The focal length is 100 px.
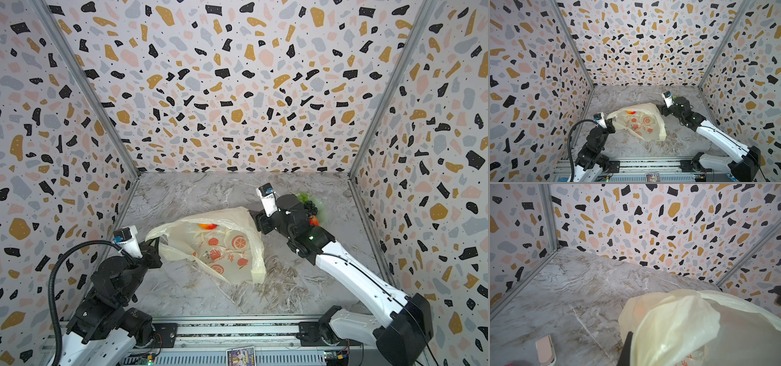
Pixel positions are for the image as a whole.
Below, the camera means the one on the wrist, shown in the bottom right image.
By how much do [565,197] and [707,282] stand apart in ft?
3.317

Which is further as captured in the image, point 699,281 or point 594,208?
point 699,281

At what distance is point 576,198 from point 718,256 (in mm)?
893

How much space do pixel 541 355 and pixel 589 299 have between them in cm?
18.5

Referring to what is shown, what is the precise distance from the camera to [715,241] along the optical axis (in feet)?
2.076

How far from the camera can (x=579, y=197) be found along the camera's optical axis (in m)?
0.455

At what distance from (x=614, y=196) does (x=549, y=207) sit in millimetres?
289

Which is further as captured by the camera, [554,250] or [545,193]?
[554,250]

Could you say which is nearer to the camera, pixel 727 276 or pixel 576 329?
pixel 576 329

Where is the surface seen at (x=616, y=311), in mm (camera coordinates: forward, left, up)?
(380, 65, -114)

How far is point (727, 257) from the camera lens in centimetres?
70.7

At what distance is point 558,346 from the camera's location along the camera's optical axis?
0.856 ft

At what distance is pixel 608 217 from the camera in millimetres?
514

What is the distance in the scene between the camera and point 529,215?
390 millimetres

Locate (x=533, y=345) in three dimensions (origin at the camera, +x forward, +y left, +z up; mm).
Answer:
(248, 244, -150)

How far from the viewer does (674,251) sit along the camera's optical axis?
659mm

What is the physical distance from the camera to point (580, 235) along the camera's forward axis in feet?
1.814
